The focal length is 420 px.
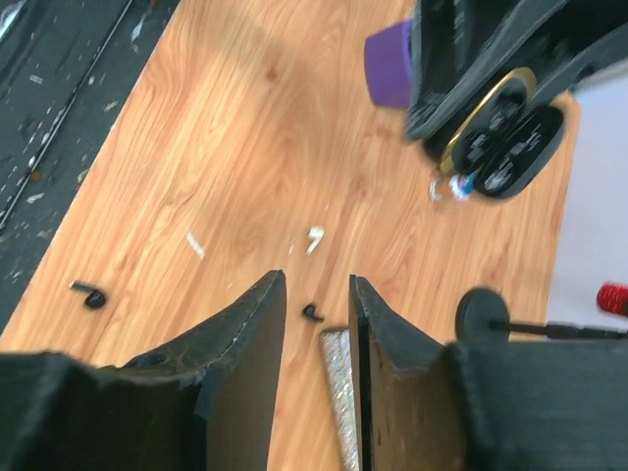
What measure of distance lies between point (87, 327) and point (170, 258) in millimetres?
90

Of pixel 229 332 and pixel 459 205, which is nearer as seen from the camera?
pixel 229 332

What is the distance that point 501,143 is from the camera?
184 millimetres

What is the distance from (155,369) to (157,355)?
1.1 cm

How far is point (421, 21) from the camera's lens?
0.201 m

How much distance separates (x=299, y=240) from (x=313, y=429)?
0.695 feet

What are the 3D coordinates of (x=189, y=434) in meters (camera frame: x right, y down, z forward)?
(-0.017, 0.028, 0.059)

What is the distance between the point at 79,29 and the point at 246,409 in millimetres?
421

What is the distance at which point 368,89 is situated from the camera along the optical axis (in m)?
0.546

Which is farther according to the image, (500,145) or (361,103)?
(361,103)

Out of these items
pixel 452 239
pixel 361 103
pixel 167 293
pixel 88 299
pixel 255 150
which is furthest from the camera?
pixel 452 239

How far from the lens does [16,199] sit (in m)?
0.363

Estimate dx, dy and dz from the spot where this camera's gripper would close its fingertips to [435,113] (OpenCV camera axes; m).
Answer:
(0.052, -0.071, 0.032)

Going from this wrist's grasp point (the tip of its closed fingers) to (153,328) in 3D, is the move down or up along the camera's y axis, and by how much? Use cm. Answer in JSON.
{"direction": "down", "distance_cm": 6.9}

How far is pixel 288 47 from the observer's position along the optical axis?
49.2cm

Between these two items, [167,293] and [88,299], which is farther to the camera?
[167,293]

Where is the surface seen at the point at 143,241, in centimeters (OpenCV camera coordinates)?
(-15.8, 0.6, 39.9)

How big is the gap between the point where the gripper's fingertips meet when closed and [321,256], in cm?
34.4

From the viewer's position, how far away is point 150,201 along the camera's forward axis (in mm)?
405

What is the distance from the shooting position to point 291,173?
0.482 metres

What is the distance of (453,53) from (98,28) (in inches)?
13.81

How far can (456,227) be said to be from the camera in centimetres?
61.2

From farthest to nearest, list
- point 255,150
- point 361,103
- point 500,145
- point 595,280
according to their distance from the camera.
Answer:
point 595,280 > point 361,103 > point 255,150 > point 500,145

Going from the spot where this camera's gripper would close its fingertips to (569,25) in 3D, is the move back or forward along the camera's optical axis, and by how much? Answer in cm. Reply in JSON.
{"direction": "forward", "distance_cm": 4.1}

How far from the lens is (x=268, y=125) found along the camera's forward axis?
471 millimetres

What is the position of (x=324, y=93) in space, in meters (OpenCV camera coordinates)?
(0.013, -0.173, 0.512)
